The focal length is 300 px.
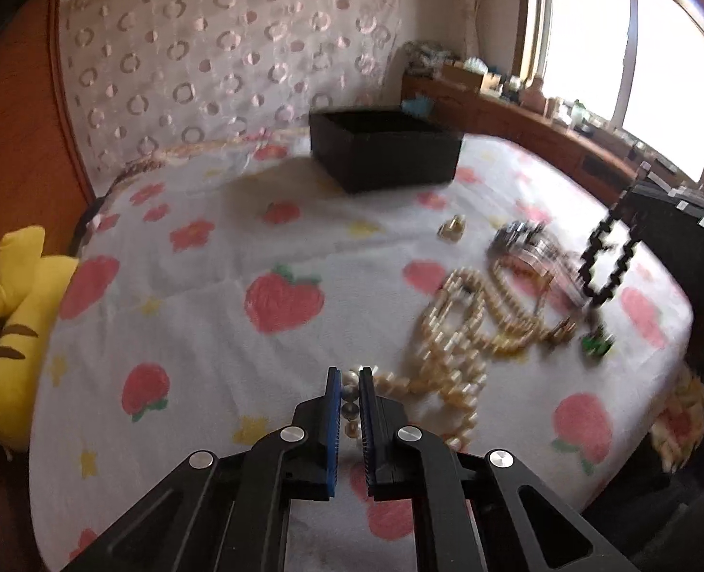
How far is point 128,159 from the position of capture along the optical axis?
1464 mm

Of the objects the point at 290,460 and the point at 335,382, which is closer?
the point at 290,460

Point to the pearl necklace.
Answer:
(461, 332)

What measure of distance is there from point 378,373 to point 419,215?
15.8 cm

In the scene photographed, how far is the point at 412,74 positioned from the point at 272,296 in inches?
93.82

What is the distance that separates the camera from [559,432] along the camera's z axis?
11.6cm

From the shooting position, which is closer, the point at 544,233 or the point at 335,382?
the point at 335,382

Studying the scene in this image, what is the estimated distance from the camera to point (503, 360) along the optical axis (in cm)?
14.9

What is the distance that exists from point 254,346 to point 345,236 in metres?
0.111

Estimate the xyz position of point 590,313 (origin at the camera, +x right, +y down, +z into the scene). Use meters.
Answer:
(0.189, 0.019, 0.177)

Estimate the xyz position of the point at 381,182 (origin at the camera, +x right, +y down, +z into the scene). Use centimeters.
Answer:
(2.8, -10.0, 27.0)

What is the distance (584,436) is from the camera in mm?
111

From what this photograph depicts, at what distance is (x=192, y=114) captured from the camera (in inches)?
59.36

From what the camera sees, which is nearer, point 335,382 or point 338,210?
point 335,382

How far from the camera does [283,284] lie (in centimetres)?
18.5

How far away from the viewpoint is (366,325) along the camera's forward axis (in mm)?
164

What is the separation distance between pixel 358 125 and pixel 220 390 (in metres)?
0.334

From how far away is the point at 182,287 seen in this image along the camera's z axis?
181mm
